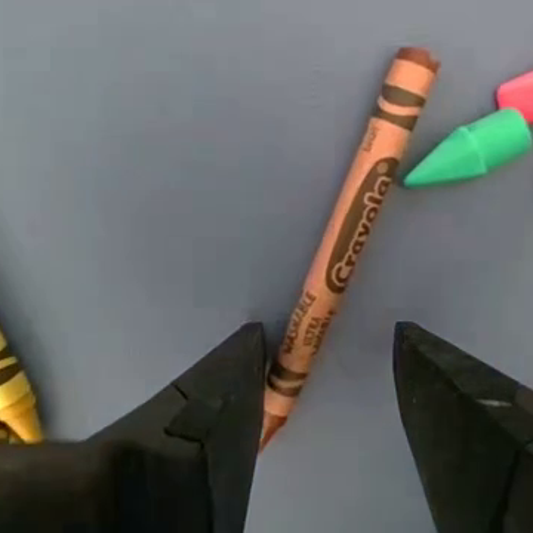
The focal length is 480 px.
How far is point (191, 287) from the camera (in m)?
0.102
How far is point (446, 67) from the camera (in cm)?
9.3
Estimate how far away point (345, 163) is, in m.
0.097
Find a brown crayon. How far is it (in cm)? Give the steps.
Pixel: (342, 243)
Edge pixels: (265, 446), (421, 49)
Apparent span = √((421 - 265)² + (446 - 49)²) = 427 px
Physical span ≈ 8.9 cm
Depth = focal length · physical span / apparent span = 480 · 8.9 / 427 = 10.0 cm
